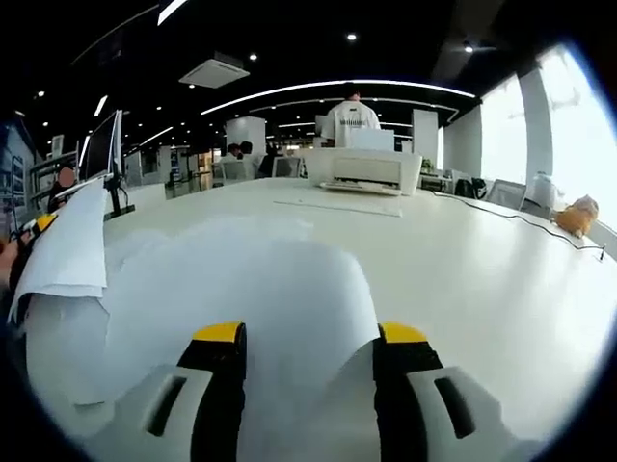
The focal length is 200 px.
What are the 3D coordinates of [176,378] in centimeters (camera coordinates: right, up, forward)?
(-5.3, -5.9, 5.3)

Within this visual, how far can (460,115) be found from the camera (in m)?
3.523

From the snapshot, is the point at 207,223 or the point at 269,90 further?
the point at 269,90

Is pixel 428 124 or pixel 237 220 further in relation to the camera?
pixel 428 124

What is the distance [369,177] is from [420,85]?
3.768 m

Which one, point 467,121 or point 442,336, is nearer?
point 442,336

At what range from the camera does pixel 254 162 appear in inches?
110.56

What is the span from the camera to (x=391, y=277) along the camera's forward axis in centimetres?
17.9

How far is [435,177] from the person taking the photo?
8.628 feet

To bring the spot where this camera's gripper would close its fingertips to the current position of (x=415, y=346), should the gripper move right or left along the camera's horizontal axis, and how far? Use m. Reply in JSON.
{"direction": "right", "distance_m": 0.038}

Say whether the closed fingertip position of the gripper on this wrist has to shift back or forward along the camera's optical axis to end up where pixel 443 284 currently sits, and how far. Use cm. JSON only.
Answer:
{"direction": "forward", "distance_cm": 3.2}

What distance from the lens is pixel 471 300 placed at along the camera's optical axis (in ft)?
0.428

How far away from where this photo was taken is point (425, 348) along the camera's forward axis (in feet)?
0.231

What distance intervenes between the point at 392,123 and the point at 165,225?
6.384 m

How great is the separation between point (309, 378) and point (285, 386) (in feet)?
0.043

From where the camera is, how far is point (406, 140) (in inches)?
197.42

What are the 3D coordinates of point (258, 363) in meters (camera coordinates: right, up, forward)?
(-0.027, -0.071, 0.093)

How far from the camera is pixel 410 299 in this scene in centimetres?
14.5

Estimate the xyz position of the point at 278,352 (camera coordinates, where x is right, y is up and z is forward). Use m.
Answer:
(-0.018, -0.068, 0.100)

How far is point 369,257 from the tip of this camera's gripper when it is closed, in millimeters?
110

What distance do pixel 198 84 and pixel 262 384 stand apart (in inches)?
159.91

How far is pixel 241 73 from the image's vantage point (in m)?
2.418

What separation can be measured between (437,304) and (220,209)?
44.2 cm

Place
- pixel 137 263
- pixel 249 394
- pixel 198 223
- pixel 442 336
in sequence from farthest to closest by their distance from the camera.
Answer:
pixel 198 223
pixel 137 263
pixel 442 336
pixel 249 394

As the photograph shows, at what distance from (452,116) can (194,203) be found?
6.223 m

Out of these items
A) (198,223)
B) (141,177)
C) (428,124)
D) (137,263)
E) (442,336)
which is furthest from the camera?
(428,124)

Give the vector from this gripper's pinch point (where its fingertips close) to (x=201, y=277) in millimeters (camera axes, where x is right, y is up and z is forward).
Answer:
(-112, 14, 40)
